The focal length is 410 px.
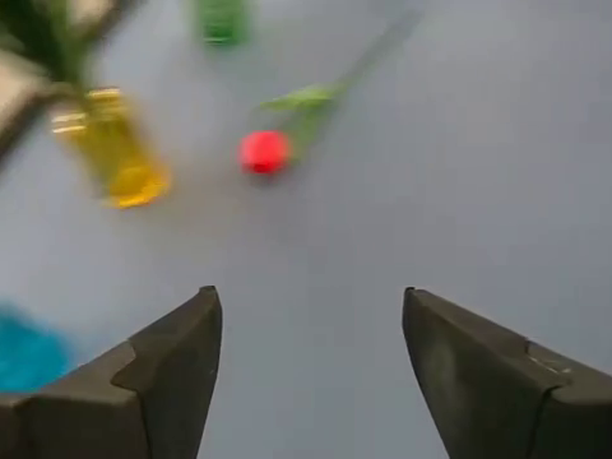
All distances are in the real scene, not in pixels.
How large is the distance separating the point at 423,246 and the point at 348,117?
0.162m

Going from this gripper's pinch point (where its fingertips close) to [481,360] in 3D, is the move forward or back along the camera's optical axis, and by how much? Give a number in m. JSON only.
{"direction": "back", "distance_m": 0.036}

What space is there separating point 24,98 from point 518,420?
55.2 cm

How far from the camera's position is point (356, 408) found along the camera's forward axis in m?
0.288

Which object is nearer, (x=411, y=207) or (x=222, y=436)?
(x=222, y=436)

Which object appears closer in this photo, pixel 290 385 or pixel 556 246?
pixel 290 385

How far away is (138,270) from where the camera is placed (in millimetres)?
348

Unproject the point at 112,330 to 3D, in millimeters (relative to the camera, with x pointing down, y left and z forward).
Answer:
(82, 156, 321)

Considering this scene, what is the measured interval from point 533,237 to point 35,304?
1.388 feet

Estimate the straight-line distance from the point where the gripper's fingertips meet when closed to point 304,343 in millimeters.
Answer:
213

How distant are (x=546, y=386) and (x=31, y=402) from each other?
6.5 centimetres

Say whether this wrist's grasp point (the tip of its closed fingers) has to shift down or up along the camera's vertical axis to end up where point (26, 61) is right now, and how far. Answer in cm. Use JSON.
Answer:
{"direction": "up", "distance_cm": 13.0}

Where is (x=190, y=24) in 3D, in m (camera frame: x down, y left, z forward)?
(-0.267, 0.151, 0.530)

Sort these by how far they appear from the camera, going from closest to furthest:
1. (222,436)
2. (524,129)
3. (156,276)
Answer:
(222,436) → (156,276) → (524,129)

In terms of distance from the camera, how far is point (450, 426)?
0.085 meters

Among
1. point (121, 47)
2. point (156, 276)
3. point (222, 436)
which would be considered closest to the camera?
point (222, 436)

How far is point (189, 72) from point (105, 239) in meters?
0.233

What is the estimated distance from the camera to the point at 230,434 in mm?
280

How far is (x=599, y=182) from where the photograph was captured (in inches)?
15.06

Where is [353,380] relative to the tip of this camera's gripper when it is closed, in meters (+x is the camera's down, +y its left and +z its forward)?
(0.088, -0.032, 0.188)

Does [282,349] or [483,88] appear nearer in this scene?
[282,349]

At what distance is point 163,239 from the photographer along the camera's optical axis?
0.364m

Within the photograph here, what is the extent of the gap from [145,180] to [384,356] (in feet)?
0.853

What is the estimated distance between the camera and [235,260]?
351 millimetres

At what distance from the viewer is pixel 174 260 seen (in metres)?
0.352

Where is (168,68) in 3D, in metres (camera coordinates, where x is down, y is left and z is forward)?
(-0.194, 0.166, 0.487)

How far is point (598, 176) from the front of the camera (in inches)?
15.19
